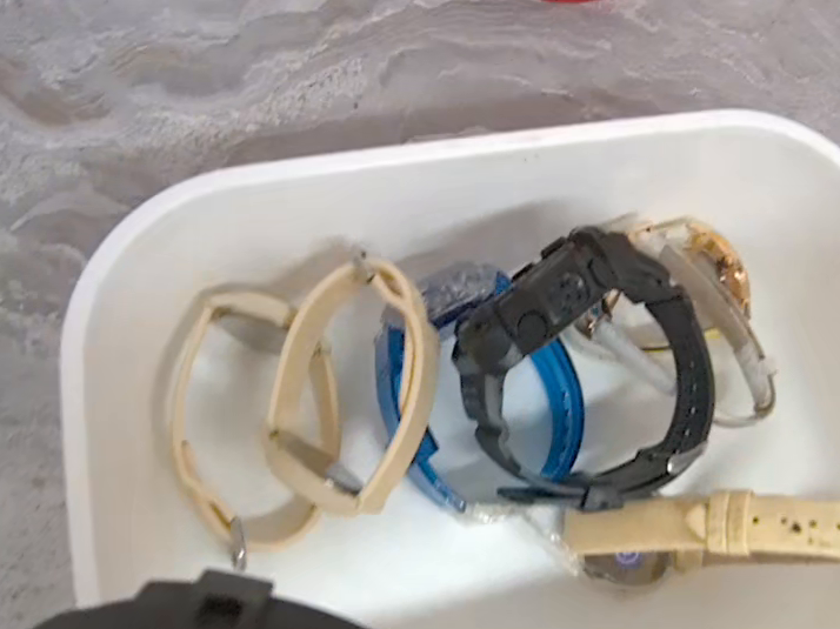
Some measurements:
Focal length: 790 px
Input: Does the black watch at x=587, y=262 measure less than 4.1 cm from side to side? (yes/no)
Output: No
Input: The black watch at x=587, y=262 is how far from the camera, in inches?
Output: 8.5 in.
